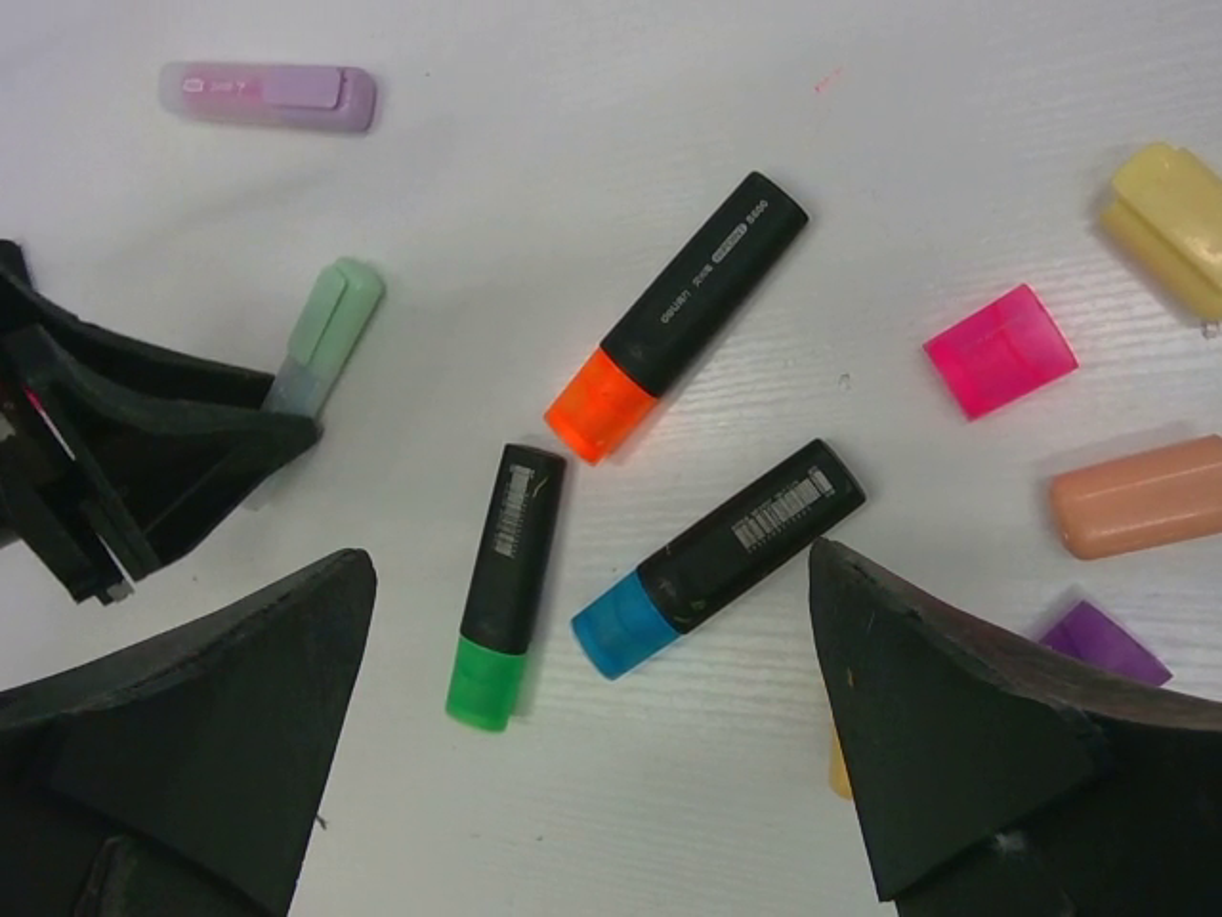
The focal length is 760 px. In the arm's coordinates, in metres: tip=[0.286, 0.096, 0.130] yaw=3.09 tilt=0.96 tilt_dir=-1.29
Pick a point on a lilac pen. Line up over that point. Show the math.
Lilac pen: pixel (268, 94)
Spot straight below the gripper: (725, 527)
Offset right in the picture ≈ -0.183 m
Offset up in the picture ≈ 0.171 m
Picture right, in the arm's axes = (cos(yaw), sin(yaw)) = (cos(3.09), sin(3.09)) = (-0.999, 0.052)
Picture up, in the arm's axes = (-sin(yaw), cos(yaw)) = (-0.052, -0.999)
Move = offset right × picture right + offset up × picture up = -0.183 × (-0.999, 0.052) + 0.171 × (-0.052, -0.999) = (0.174, -0.180) m
Target = tip + move = (0.286, 0.096) + (0.174, -0.180) = (0.460, -0.084) m
Length of the move = √(0.174² + (-0.180)²) = 0.250 m
Lined up before the move (within 0.02 m)? 0.250 ≥ 0.02, so no
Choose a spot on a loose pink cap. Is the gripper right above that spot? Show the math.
Loose pink cap: pixel (1001, 350)
Spot straight below the gripper: (725, 527)
Offset right in the picture ≈ 0.077 m
Offset up in the picture ≈ 0.049 m
Picture right, in the arm's axes = (cos(yaw), sin(yaw)) = (cos(3.09), sin(3.09)) = (-0.999, 0.052)
Picture up, in the arm's axes = (-sin(yaw), cos(yaw)) = (-0.052, -0.999)
Move = offset right × picture right + offset up × picture up = 0.077 × (-0.999, 0.052) + 0.049 × (-0.052, -0.999) = (-0.079, -0.045) m
Target = tip + move = (0.286, 0.096) + (-0.079, -0.045) = (0.207, 0.051) m
Length of the move = √((-0.079)² + (-0.045)²) = 0.091 m
Lined up (within 0.02 m)? 0.091 ≥ 0.02, so no
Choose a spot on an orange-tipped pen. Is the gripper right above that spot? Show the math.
Orange-tipped pen: pixel (678, 316)
Spot straight below the gripper: (725, 527)
Offset right in the picture ≈ -0.013 m
Offset up in the picture ≈ 0.066 m
Picture right, in the arm's axes = (cos(yaw), sin(yaw)) = (cos(3.09), sin(3.09)) = (-0.999, 0.052)
Picture up, in the arm's axes = (-sin(yaw), cos(yaw)) = (-0.052, -0.999)
Move = offset right × picture right + offset up × picture up = -0.013 × (-0.999, 0.052) + 0.066 × (-0.052, -0.999) = (0.010, -0.067) m
Target = tip + move = (0.286, 0.096) + (0.010, -0.067) = (0.296, 0.029) m
Length of the move = √(0.010² + (-0.067)²) = 0.068 m
Lined up (within 0.02 m)? 0.068 ≥ 0.02, so no
